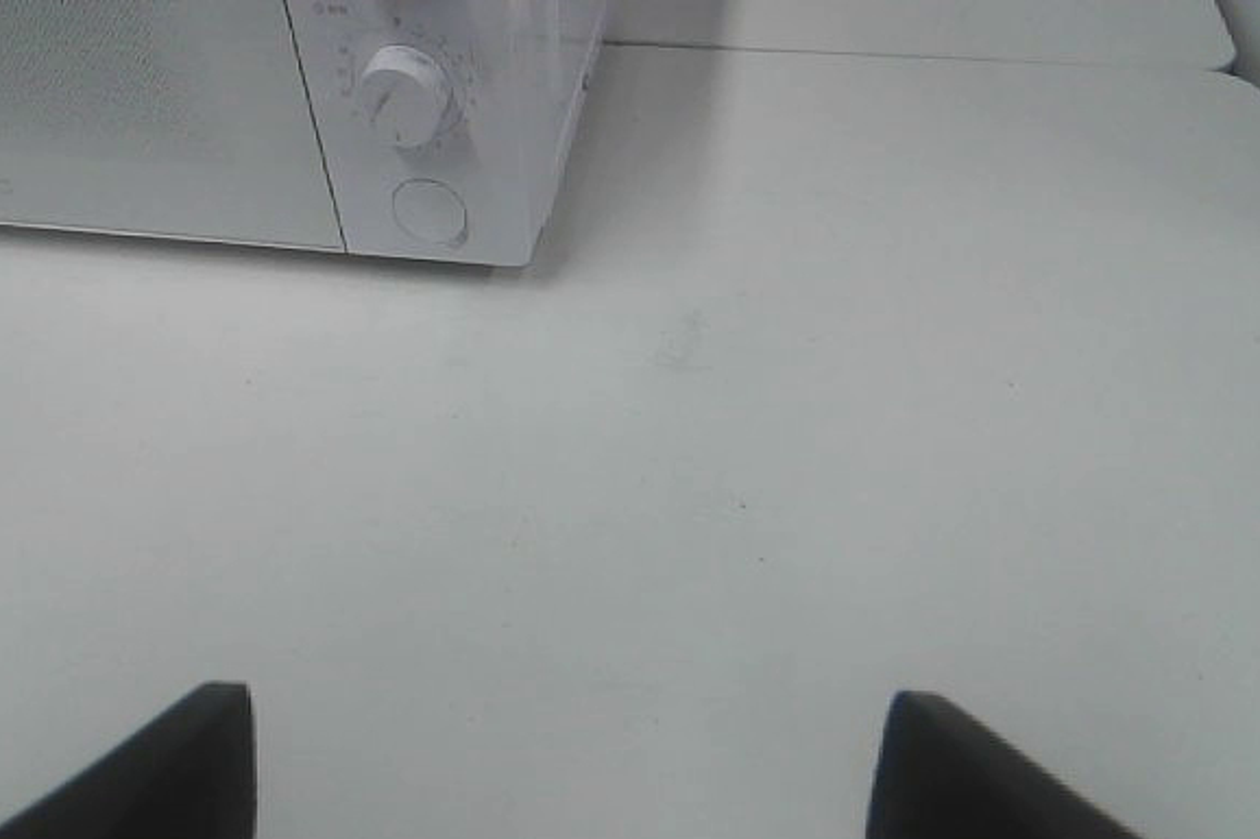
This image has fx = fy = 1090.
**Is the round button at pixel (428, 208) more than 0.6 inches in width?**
yes

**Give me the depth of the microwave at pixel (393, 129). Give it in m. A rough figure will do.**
Somewhere near 0.45 meters.

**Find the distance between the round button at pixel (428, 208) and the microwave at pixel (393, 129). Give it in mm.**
I get 52 millimeters.

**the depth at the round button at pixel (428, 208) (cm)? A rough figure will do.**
Estimated at 50 centimeters.

